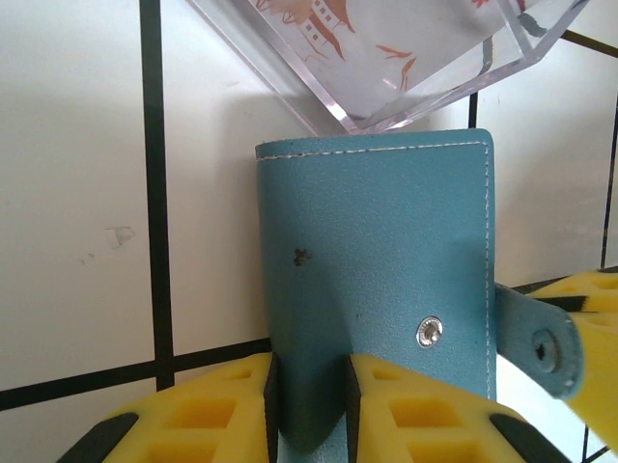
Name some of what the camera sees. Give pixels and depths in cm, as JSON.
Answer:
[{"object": "snap stud", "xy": [430, 333], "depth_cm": 10.0}]

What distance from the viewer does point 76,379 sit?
0.076 metres

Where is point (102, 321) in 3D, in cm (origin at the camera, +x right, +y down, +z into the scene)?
(-4.1, 1.8, 7.7)

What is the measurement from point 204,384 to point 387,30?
0.077m

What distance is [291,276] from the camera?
0.081 meters

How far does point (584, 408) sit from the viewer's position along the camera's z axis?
93 mm

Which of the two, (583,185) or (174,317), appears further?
(583,185)

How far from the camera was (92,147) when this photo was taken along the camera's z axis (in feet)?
0.239

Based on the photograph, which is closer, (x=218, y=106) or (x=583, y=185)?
(x=218, y=106)

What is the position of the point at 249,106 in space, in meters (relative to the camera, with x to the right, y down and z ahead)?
(-0.013, -0.029, 0.087)

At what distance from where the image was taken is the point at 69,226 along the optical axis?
0.072 meters

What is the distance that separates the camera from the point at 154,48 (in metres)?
0.076

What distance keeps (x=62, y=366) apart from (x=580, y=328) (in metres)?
0.118

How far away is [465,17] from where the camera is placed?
6.8 centimetres

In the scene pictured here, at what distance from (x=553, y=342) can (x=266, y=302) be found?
7.4 cm

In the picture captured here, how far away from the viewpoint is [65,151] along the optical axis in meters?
0.071

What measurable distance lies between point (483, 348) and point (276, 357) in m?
0.062

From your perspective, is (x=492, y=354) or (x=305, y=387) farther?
(x=492, y=354)
